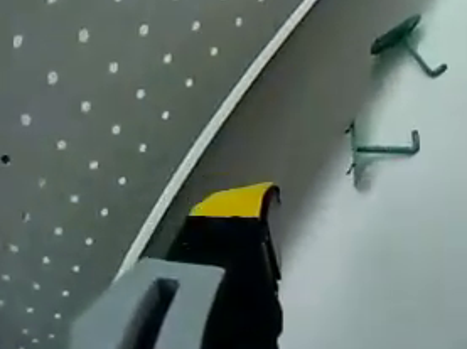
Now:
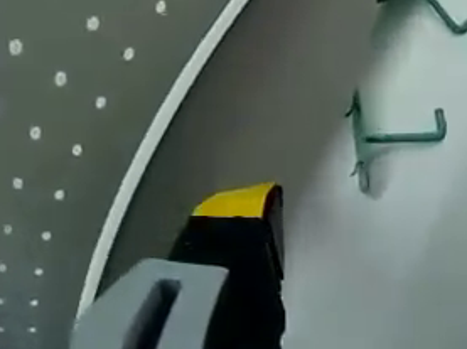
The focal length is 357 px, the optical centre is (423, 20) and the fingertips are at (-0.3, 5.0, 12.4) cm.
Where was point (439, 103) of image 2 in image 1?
[415, 126]
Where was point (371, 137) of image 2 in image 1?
[362, 148]
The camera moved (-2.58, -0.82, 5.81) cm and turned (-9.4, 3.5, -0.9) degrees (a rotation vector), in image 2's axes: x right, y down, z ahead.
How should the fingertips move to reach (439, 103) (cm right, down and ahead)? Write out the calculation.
In image 1: (415, 126)
Lens distortion: small
Without the rotation = (415, 126) rotated by (9.4, -3.5, 0.9) degrees = (393, 65)
Parallax in x = 393 - 439 = -46 px
Pixels from centre = 393 - 423 = -30 px
Depth = (focal length · move right - pixels from centre · move ahead) / parallax = (357 · (-2.58) - (-30) · 5.81) / (-46) = (-921.06 - (-174.3)) / (-46) = -746.76 / (-46) = 16.2 cm
Right of the camera = (x - centre x) · depth / focal length = (439 - 423) · 16.2 / 357 = 0.7 cm
Down from the camera = (y - centre y) · depth / focal length = (103 - 20) · 16.2 / 357 = 3.8 cm
Offset = (right, down, depth) - fingertips = (0.7, 3.8, 16.2) - (-0.3, 5.0, 12.4) = (1.0, -1.2, 3.8) cm
Between the fingers? no
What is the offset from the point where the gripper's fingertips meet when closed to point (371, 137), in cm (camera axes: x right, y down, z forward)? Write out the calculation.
In image 1: (362, 148)
Lens distortion: too large to triangulate
Estimated depth ≈ 15.0 cm
Right of the camera ≈ -2.3 cm
Down from the camera ≈ 5.2 cm
Offset = (right, down, depth) - fingertips = (-2.3, 5.2, 15.0) - (-0.3, 5.0, 12.4) = (-2.0, 0.2, 2.6) cm
Between the fingers? no
